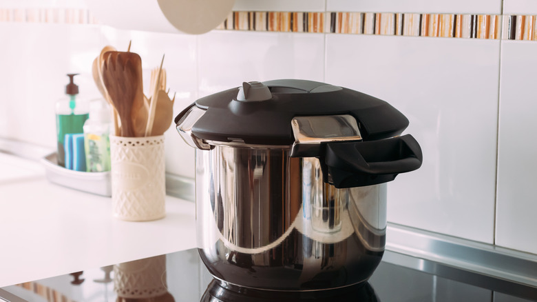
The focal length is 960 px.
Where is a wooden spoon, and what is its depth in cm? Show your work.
Pixel: (102, 85)
Edges: (100, 50), (116, 134)
Size in pixels = √((116 − 100)² + (134 − 50)²) = 86 px
Physical size ≈ 15.1 cm
Distance from the camera = focal length × physical size ÷ size in pixels = 960 × 15.1 ÷ 86 = 168.6 cm
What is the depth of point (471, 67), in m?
1.40
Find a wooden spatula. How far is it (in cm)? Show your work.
Pixel: (124, 86)
Edges: (119, 52), (130, 136)
Size in pixels = √((130 − 119)² + (136 − 52)²) = 85 px
Physical size ≈ 14.8 cm
Distance from the camera = focal length × physical size ÷ size in pixels = 960 × 14.8 ÷ 85 = 167.2 cm
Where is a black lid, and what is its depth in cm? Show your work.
Pixel: (289, 106)
Edges: (175, 118), (405, 116)
Size in pixels = √((405 − 175)² + (118 − 116)²) = 230 px
Physical size ≈ 29.7 cm
Distance from the camera = focal length × physical size ÷ size in pixels = 960 × 29.7 ÷ 230 = 124.0 cm
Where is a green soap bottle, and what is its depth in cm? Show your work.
Pixel: (69, 116)
Edges: (60, 165), (77, 74)
Size in pixels = √((77 − 60)² + (165 − 74)²) = 93 px
Physical size ≈ 19.4 cm
Distance from the camera = focal length × physical size ÷ size in pixels = 960 × 19.4 ÷ 93 = 200.3 cm
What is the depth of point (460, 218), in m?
1.43
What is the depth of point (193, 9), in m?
1.62
